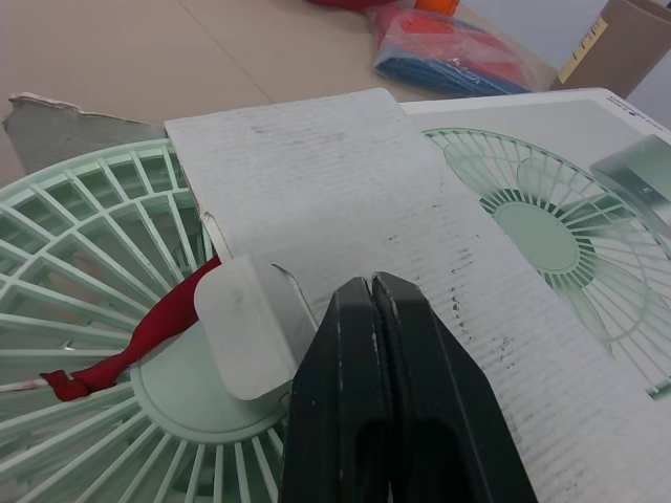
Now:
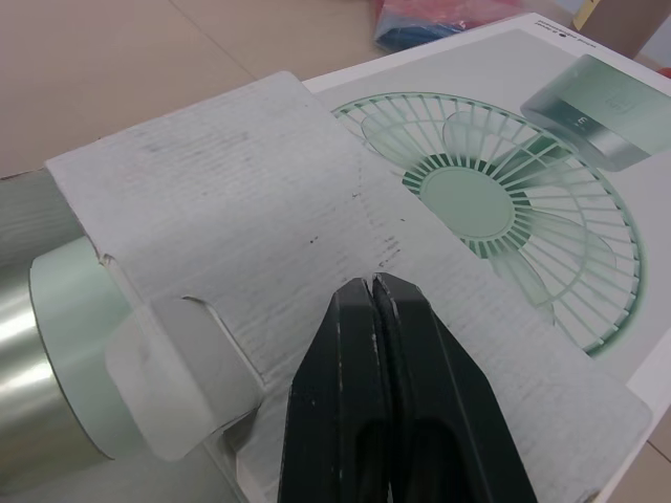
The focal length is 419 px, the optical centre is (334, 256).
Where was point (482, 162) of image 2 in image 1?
[552, 206]
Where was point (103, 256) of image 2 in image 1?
[204, 213]
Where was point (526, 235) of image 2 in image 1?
[590, 277]
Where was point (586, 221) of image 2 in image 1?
[647, 278]
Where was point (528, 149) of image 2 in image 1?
[595, 204]
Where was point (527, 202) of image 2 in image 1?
[592, 249]
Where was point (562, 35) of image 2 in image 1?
[632, 113]
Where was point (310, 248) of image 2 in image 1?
[390, 244]
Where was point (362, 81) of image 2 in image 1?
[447, 114]
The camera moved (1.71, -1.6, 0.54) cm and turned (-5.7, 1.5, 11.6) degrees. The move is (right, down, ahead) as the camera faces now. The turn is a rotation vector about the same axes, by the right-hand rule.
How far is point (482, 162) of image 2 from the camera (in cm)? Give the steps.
In image 1: (552, 206)
Lens distortion: small
Corrected for the turn = (552, 206) rotated by (5.7, -1.5, -11.6) degrees = (524, 122)
Disparity in x = 524 - 482 = 42 px
Pixels from centre = 524 - 334 = 190 px
Depth = (focal length * move right - pixels from centre * move ahead) / disparity = (419 * 1.71 - 190 * 0.54) / 42 = (716.49 - 102.6) / 42 = 613.89 / 42 = 14.6 cm
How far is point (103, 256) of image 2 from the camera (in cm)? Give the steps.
In image 1: (204, 213)
Lens distortion: small
Corrected for the turn = (204, 213) rotated by (5.7, -1.5, -11.6) degrees = (180, 199)
Disparity in x = 180 - 103 = 77 px
Pixels from centre = 180 - 334 = -154 px
Depth = (focal length * move right - pixels from centre * move ahead) / disparity = (419 * 1.71 - (-154) * 0.54) / 77 = (716.49 - (-83.16)) / 77 = 799.65 / 77 = 10.4 cm
